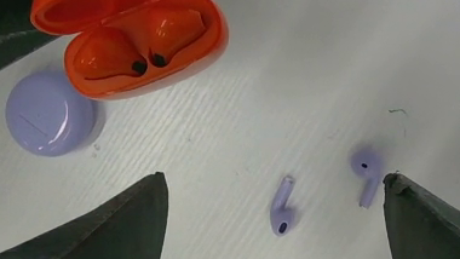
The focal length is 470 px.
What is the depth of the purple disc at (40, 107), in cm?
25.9
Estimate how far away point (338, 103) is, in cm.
26.4
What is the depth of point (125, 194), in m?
0.122
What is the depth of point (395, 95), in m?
0.261
